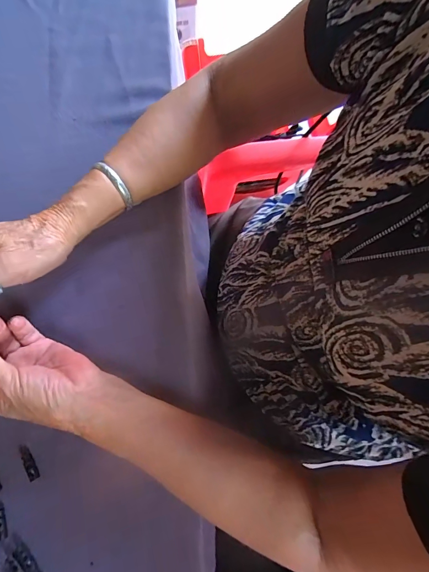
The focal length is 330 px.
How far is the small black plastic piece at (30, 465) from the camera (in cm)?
31.2
